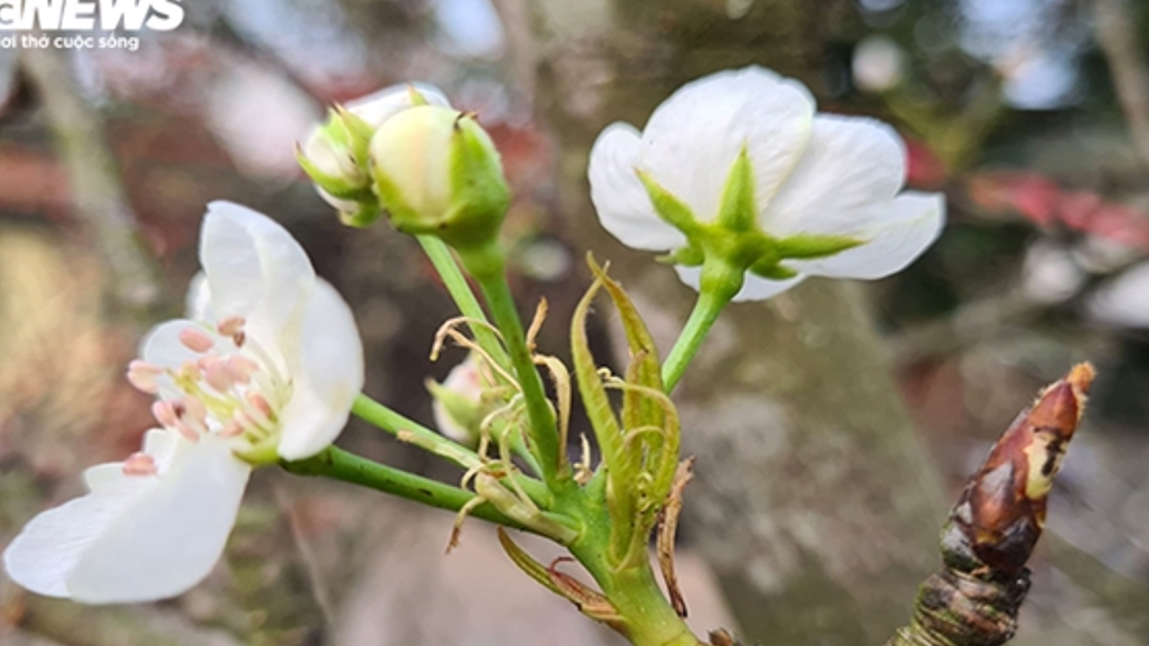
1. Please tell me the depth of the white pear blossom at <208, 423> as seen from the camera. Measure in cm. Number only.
11.0
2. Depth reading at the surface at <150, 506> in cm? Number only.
10.3
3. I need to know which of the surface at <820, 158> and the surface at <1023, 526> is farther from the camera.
surface at <820, 158>
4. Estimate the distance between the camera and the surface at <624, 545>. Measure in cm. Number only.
10.2
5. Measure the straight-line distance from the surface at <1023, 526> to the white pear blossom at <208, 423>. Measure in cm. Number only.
6.7
